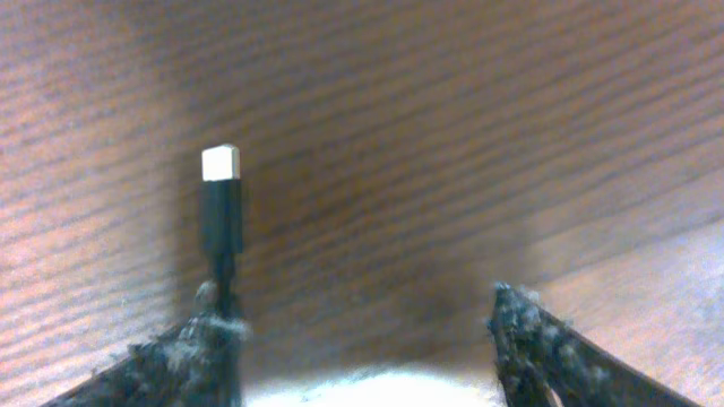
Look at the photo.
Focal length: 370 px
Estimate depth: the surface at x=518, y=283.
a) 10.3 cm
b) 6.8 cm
a)

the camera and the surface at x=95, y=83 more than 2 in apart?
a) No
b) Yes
b)

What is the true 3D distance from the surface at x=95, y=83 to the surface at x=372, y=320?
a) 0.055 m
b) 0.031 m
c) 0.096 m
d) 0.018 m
c)

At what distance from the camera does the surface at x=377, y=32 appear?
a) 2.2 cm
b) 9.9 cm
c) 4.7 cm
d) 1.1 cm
b)

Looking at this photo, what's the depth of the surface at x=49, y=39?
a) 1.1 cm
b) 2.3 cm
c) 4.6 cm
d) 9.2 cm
d)

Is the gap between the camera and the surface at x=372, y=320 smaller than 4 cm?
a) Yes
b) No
b)

